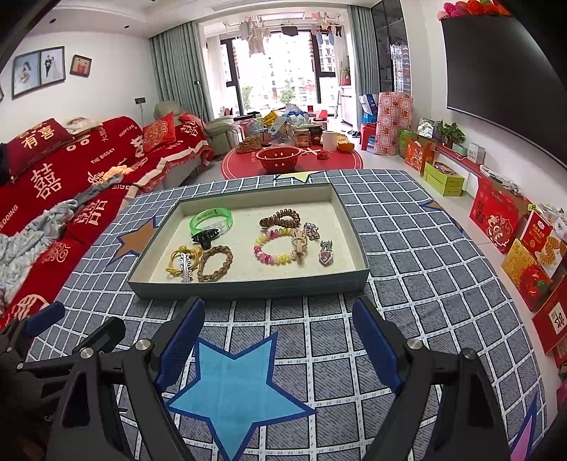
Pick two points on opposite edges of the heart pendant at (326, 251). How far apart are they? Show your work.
Real span: about 3.4 cm
Endpoints: (326, 240), (326, 266)
Span in the image = 266 - 240 = 26 px
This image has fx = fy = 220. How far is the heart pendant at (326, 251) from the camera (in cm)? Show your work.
Depth = focal length * real span / span in the image = 220 * 3.4 / 26 = 28.8 cm
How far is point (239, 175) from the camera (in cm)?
87.2
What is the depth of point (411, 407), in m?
0.040
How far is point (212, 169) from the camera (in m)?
2.343
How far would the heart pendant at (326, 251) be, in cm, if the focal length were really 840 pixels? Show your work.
Depth = focal length * real span / span in the image = 840 * 3.4 / 26 = 109.8 cm
